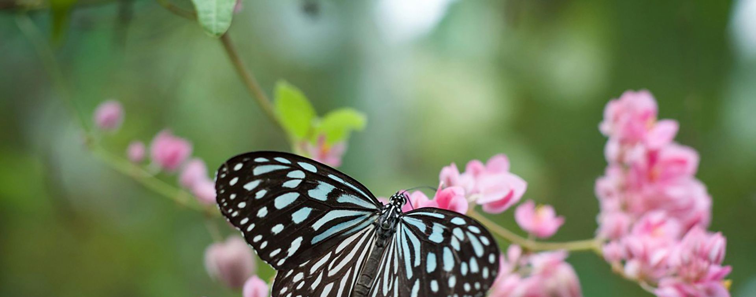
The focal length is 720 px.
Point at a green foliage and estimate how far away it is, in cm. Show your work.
Location: (309, 118)
Edges: (275, 104), (361, 129)
Size in pixels = √((361 - 275)² + (129 - 104)²) = 90 px
True size ≈ 2.5 cm
Distance = focal length · true size / size in pixels = 720 · 2.5 / 90 = 20.0 cm
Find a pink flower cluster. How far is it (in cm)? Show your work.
Location: (472, 187)
Edges: (378, 198), (522, 180)
Size in pixels = √((522 - 378)² + (198 - 180)²) = 145 px
True size ≈ 3.2 cm
Distance = focal length · true size / size in pixels = 720 · 3.2 / 145 = 15.9 cm
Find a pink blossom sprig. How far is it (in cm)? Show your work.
Location: (656, 204)
Edges: (620, 96), (686, 295)
Size in pixels = √((686 - 620)² + (295 - 96)²) = 210 px
True size ≈ 5.8 cm
Distance = focal length · true size / size in pixels = 720 · 5.8 / 210 = 19.9 cm
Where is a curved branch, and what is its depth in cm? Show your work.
Location: (534, 243)
Edges: (467, 214), (600, 252)
Size in pixels = √((600 - 467)² + (252 - 214)²) = 138 px
True size ≈ 3.7 cm
Distance = focal length · true size / size in pixels = 720 · 3.7 / 138 = 19.3 cm
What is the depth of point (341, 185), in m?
0.152
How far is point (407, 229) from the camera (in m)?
0.146
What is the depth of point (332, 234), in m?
0.154
